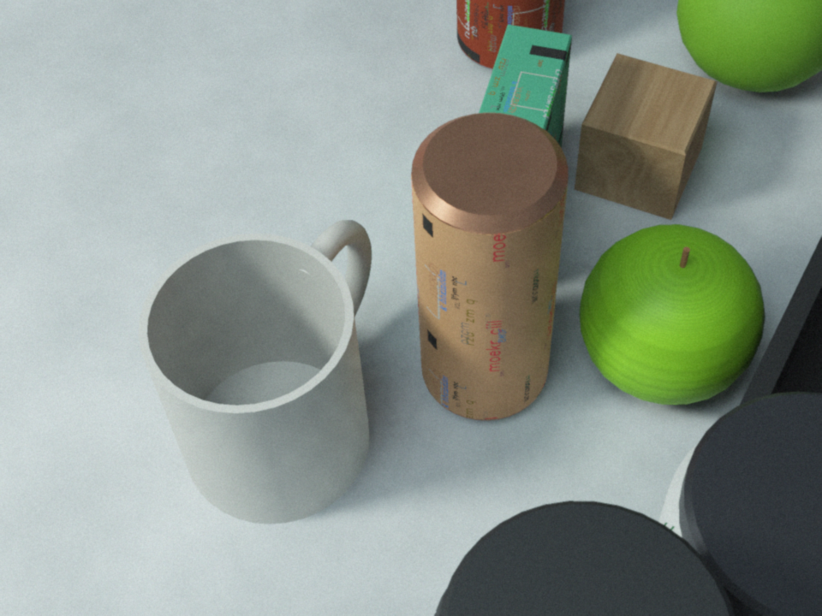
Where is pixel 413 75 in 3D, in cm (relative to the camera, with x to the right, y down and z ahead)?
(0.2, -11.6, 63.3)

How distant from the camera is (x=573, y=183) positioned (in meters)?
0.59

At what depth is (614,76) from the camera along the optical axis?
56.4cm

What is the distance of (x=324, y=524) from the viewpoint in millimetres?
498

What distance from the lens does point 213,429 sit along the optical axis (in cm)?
43.8

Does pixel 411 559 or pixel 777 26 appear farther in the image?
pixel 777 26

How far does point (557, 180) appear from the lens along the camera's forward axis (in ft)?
1.38

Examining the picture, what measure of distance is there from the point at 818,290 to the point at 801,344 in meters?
0.08

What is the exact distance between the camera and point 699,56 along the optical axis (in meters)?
0.59

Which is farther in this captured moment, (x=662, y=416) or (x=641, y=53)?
(x=641, y=53)

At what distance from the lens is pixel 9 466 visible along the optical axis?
1.697 ft

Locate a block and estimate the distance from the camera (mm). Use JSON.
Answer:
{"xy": [643, 135], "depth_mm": 544}

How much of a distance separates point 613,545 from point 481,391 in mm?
176

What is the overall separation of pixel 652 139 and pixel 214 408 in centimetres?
23.2

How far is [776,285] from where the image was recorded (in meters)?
0.55

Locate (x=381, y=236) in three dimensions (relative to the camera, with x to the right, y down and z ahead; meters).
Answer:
(-0.013, -0.033, 0.577)

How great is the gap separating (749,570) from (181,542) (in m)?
0.23

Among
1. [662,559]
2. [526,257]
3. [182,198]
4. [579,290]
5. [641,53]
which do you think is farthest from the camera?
[641,53]
